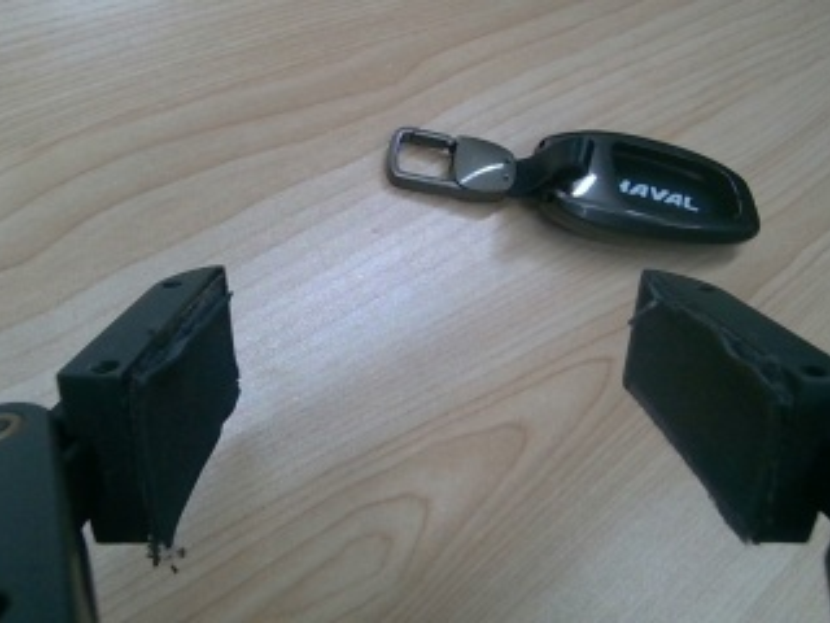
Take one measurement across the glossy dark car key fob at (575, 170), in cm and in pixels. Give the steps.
Actual span: about 3.2 cm
Opposite edges: (570, 226), (579, 133)
Span in pixels = sqrt((579 - 570)^2 + (226 - 133)^2) = 93 px
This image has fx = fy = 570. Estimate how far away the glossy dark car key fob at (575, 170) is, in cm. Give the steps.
Distance = focal length * actual span / span in pixels = 570 * 3.2 / 93 = 19.6 cm
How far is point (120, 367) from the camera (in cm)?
7.2
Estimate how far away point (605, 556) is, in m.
0.157
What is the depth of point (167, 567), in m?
0.131
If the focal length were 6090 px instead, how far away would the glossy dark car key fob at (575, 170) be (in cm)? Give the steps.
Distance = focal length * actual span / span in pixels = 6090 * 3.2 / 93 = 209.5 cm
